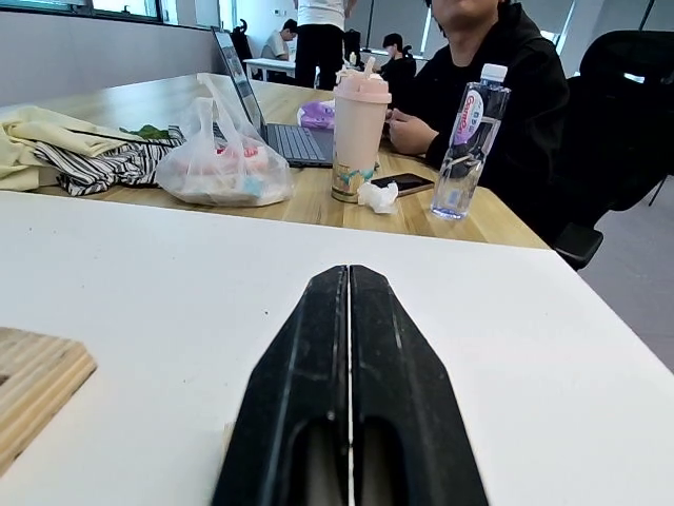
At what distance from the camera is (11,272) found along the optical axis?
0.922ft

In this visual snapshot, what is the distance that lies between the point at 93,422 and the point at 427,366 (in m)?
0.214

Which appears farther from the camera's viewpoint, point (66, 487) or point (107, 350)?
point (107, 350)

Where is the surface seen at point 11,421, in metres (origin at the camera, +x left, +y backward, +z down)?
(0.170, -0.160, 0.080)

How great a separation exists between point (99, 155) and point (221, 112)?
19.0 centimetres

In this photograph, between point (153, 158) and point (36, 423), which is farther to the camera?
point (153, 158)

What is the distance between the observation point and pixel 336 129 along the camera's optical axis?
18.82 inches

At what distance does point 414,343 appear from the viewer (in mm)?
65

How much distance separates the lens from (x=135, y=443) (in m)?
0.177

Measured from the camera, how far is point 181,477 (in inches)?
6.51

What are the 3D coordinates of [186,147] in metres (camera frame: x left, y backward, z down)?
(0.213, -0.434, -0.158)

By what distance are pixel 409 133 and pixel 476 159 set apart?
1.229ft

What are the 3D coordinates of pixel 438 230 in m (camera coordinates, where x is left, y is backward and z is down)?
(-0.142, -0.481, -0.050)

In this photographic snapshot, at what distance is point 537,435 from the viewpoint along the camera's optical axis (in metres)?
0.209

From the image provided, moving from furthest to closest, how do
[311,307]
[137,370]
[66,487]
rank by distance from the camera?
[137,370]
[66,487]
[311,307]

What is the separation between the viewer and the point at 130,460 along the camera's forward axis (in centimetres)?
16.9

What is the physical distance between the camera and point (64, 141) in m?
0.433

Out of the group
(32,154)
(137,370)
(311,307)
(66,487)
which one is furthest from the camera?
(32,154)

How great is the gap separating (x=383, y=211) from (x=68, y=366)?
41.3cm

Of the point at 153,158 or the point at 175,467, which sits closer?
the point at 175,467

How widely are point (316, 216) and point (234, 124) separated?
192 millimetres

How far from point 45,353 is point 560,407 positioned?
1.114 ft

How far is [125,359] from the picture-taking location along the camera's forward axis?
0.726 feet
